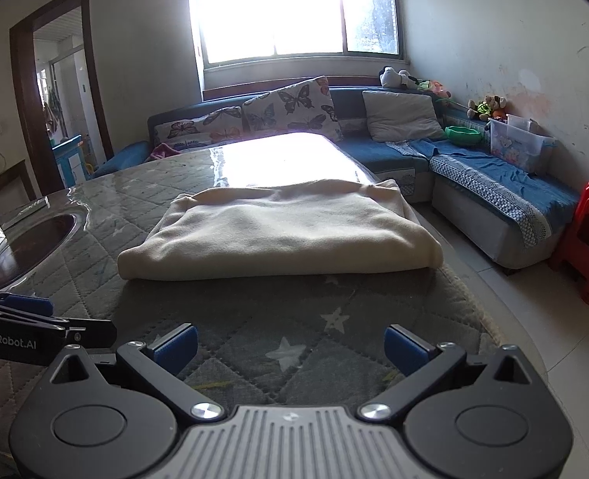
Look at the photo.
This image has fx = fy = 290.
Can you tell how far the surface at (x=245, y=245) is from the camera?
It's 22.7 centimetres away.
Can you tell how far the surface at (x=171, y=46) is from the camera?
It's 157.3 centimetres away.
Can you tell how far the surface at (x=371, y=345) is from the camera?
It's 16.7 centimetres away.
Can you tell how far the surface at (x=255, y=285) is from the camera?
It's 22.4 centimetres away.
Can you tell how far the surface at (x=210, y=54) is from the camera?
It's 224.2 centimetres away.
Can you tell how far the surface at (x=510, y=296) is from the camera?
It's 99.8 centimetres away.
